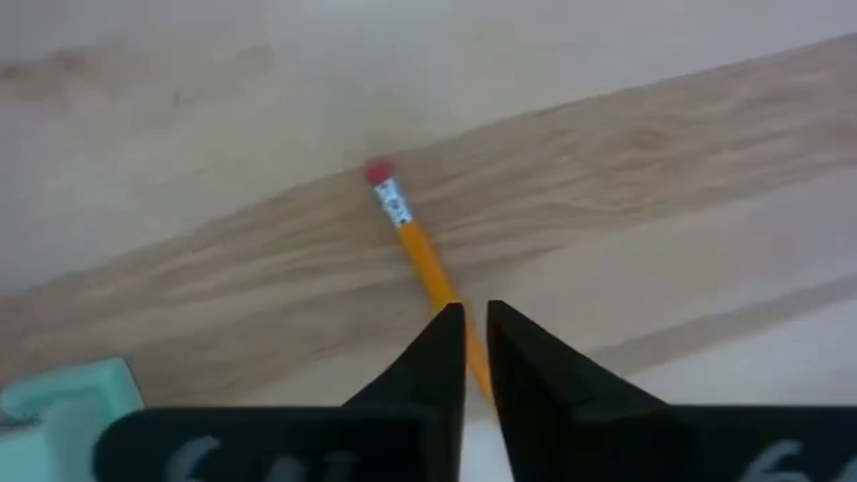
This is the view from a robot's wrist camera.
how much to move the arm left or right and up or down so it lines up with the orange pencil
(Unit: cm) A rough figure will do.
3 centimeters left / 3 centimeters up
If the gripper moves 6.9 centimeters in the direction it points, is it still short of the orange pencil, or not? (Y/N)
N
